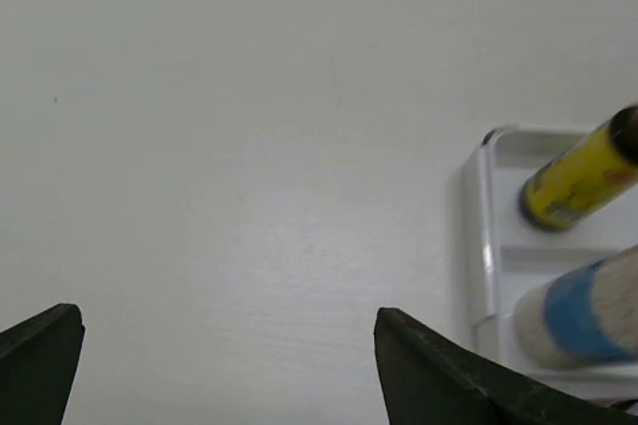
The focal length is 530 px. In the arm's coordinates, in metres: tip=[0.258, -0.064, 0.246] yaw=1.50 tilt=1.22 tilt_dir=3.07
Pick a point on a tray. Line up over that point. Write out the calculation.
Tray: at (513, 257)
Going straight down, the gripper lands at: (239, 391)
Gap right in the image ≈ 0.197 m
Gap up in the image ≈ 0.092 m
Image right, in the arm's axes = (cos(yaw), sin(yaw)) = (cos(1.50), sin(1.50)) = (0.071, 0.997)
Image up, in the arm's axes = (-sin(yaw), cos(yaw)) = (-0.997, 0.071)
Move = gap right * image right + gap up * image up = 0.197 * (0.071, 0.997) + 0.092 * (-0.997, 0.071) = (-0.078, 0.203) m
New position = tip + move = (0.258, -0.064) + (-0.078, 0.203) = (0.180, 0.139) m
Length of the move = sqrt((-0.078)^2 + 0.203^2) = 0.217 m
Lined up before moving (within 0.02 m)? 0.217 >= 0.02, so no
